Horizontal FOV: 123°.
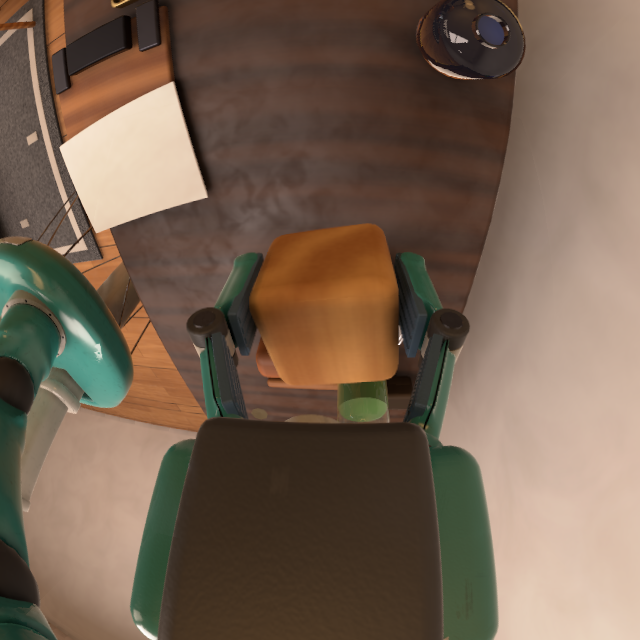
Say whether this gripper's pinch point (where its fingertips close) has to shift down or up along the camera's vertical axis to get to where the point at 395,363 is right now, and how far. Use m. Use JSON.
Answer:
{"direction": "down", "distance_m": 0.036}

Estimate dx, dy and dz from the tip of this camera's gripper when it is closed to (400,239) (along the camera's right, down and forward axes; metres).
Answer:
(0.084, -0.073, 0.176)

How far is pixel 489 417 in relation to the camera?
1046 millimetres

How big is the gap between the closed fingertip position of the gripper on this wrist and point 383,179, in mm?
189

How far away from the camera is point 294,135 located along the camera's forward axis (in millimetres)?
242

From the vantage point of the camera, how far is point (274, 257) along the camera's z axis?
13.1cm

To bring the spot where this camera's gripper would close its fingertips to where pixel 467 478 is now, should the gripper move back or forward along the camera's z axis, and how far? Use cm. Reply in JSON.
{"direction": "back", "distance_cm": 8.8}

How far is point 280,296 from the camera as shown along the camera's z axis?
111 millimetres

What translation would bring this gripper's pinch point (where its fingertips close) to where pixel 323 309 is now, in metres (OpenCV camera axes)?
(-0.003, 0.012, -0.026)

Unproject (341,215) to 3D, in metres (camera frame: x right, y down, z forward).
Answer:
(0.022, -0.109, 0.298)

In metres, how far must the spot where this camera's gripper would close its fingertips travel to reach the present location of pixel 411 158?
0.199

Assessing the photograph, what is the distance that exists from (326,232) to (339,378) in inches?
2.76

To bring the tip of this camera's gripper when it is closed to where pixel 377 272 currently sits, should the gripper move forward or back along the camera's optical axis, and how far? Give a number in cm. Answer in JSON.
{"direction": "back", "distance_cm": 2.8}

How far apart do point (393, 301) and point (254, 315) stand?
0.054 meters

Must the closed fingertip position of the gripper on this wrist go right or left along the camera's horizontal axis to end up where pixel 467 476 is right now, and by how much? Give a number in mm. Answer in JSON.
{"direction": "right", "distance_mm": 25}

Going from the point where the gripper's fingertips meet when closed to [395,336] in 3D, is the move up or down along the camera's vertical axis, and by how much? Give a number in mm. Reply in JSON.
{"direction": "down", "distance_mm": 23}

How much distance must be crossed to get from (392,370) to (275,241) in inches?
3.34

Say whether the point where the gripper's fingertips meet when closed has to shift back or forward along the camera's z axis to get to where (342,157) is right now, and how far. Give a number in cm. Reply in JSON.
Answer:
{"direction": "forward", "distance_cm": 11.9}

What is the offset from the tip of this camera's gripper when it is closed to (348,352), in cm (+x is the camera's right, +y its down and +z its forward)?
(0.8, 2.9, -1.1)

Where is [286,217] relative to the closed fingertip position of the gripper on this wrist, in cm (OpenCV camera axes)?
(-4.0, -9.3, 16.7)
